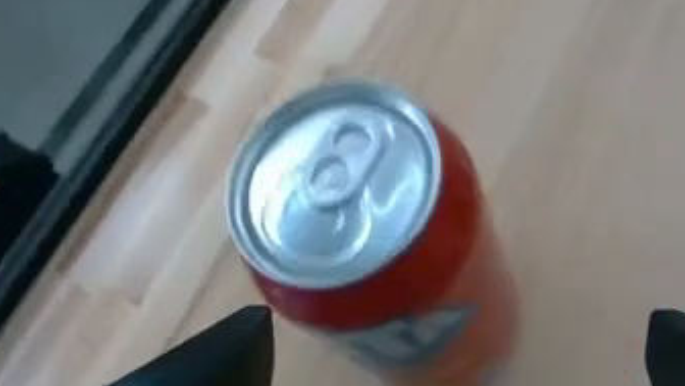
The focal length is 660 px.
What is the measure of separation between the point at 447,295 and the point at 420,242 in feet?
0.069

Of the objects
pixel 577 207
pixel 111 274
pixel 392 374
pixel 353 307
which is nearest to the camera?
pixel 353 307

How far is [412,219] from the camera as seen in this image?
14.7 cm

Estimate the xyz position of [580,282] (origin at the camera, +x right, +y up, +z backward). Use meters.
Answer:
(0.092, -0.035, -0.247)

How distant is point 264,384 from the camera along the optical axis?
10.1 centimetres

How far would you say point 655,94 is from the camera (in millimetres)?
269

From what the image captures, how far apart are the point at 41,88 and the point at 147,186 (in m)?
1.673

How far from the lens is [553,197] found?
265 mm

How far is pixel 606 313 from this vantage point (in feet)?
0.783

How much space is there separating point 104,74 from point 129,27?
0.163m

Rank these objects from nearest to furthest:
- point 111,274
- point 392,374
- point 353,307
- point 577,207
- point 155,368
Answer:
point 155,368 → point 353,307 → point 392,374 → point 577,207 → point 111,274

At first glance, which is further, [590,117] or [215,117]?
[215,117]

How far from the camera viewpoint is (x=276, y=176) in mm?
164

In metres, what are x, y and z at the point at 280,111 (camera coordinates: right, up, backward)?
(-0.015, 0.021, -0.171)

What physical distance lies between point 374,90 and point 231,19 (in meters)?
0.447

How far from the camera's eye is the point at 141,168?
0.542 m

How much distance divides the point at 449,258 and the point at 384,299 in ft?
0.061

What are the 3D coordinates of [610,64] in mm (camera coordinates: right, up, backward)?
(117, 56, -281)

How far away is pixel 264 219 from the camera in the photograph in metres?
0.161

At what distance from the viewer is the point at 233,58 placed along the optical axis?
1.842 feet

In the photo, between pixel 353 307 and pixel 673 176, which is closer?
pixel 353 307

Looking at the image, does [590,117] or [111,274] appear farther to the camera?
[111,274]

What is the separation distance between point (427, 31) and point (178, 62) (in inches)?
12.08
